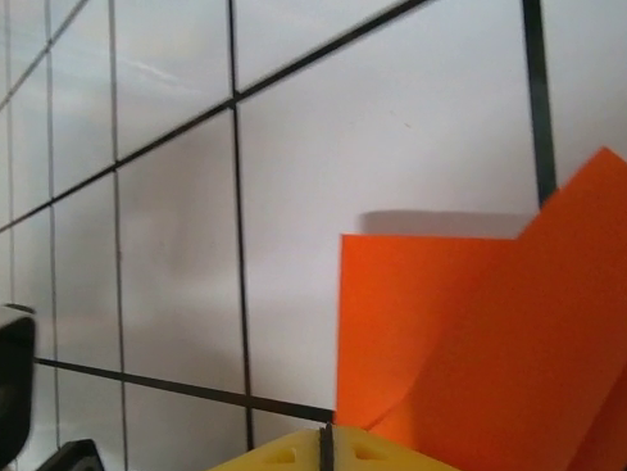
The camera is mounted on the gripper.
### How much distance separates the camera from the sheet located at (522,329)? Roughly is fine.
That's 9 cm.

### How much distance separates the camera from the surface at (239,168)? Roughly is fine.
That's 17 cm.

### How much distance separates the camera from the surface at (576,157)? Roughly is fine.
That's 9 cm.

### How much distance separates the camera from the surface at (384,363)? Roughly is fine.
That's 12 cm.

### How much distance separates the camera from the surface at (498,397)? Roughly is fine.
That's 9 cm.

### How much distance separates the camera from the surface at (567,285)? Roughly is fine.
That's 9 cm.

